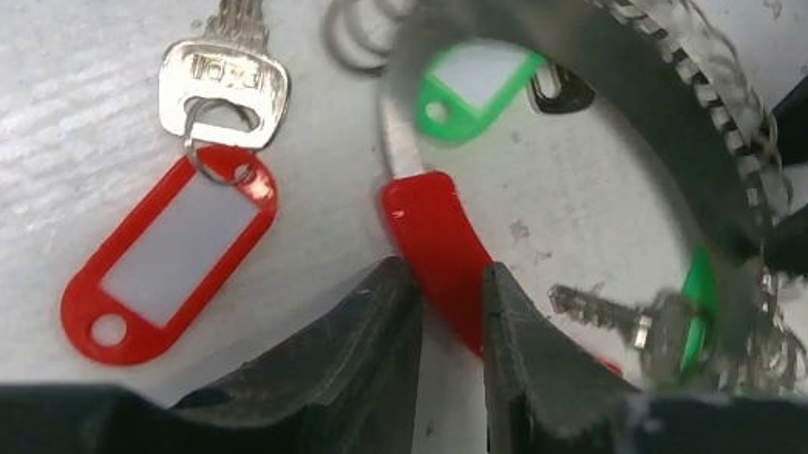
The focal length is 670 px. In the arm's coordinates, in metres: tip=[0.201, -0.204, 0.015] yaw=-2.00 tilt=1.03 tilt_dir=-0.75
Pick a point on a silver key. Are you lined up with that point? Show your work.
Silver key: pixel (227, 73)
Going straight down, the gripper lands at: (443, 272)
Error right in the picture ≈ -0.047 m
Error up in the picture ≈ 0.040 m
Picture right, in the arm's axes = (cos(yaw), sin(yaw)) = (cos(-2.00), sin(-2.00)) = (-0.416, -0.909)
Picture up, in the arm's axes = (-sin(yaw), cos(yaw)) = (0.909, -0.416)
Move = error right * picture right + error up * picture up = -0.047 * (-0.416, -0.909) + 0.040 * (0.909, -0.416) = (0.056, 0.026) m
Goal = tip + move = (0.201, -0.204) + (0.056, 0.026) = (0.257, -0.178) m
Length of the move = sqrt(0.056^2 + 0.026^2) = 0.062 m
Lined up (within 0.02 m)? 0.062 >= 0.02, so no
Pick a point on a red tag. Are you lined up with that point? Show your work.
Red tag: pixel (175, 249)
Going straight down, the gripper lands at: (443, 272)
Error right in the picture ≈ -0.056 m
Error up in the picture ≈ 0.004 m
Picture right, in the arm's axes = (cos(yaw), sin(yaw)) = (cos(-2.00), sin(-2.00)) = (-0.416, -0.909)
Picture up, in the arm's axes = (-sin(yaw), cos(yaw)) = (0.909, -0.416)
Move = error right * picture right + error up * picture up = -0.056 * (-0.416, -0.909) + 0.004 * (0.909, -0.416) = (0.027, 0.049) m
Goal = tip + move = (0.201, -0.204) + (0.027, 0.049) = (0.228, -0.155) m
Length of the move = sqrt(0.027^2 + 0.049^2) = 0.056 m
Lined up (within 0.02 m)? 0.056 >= 0.02, so no
